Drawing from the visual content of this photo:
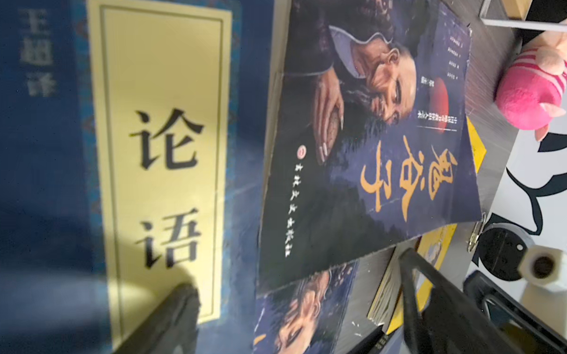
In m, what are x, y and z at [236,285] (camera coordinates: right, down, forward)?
(-0.014, 0.032, 0.112)

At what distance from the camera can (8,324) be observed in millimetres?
82

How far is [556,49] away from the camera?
330 millimetres

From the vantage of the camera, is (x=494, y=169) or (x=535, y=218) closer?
(x=494, y=169)

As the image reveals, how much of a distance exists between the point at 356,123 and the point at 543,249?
0.817ft

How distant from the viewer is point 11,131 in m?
0.065

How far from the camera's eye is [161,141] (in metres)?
0.081

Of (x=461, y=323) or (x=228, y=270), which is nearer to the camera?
(x=461, y=323)

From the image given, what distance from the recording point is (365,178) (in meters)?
0.162

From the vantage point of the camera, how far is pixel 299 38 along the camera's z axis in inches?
4.37

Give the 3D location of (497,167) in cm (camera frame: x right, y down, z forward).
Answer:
(37.9, -1.7, 52.6)

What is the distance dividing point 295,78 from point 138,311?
8.3cm

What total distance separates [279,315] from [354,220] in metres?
0.066

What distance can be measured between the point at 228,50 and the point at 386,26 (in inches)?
4.19

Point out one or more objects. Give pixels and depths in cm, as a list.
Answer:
- navy book [163,127]: 7.9 cm

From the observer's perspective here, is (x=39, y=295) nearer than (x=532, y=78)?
Yes

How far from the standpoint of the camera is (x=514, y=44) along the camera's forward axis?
0.366m

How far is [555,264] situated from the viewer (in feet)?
0.839
